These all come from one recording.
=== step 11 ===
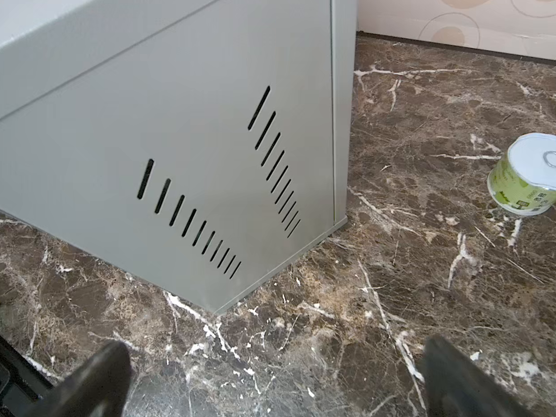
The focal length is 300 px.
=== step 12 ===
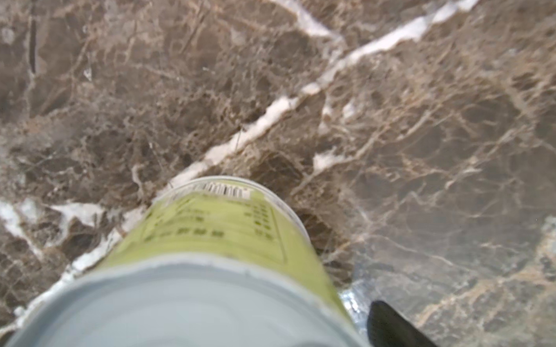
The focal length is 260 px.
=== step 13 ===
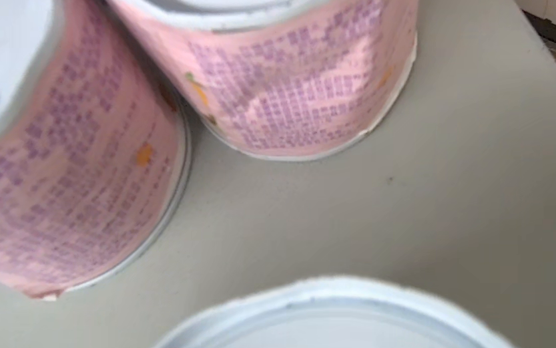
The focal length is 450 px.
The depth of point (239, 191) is 13 cm.
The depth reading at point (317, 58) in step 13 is 9 cm.
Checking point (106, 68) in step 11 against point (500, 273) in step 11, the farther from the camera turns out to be point (500, 273) in step 11.
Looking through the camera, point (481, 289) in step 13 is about 11 cm away.
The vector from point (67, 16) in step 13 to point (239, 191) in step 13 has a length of 6 cm.
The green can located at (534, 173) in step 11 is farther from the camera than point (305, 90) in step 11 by 16 cm.
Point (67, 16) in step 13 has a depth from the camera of 9 cm.
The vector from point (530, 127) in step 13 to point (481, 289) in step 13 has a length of 5 cm.
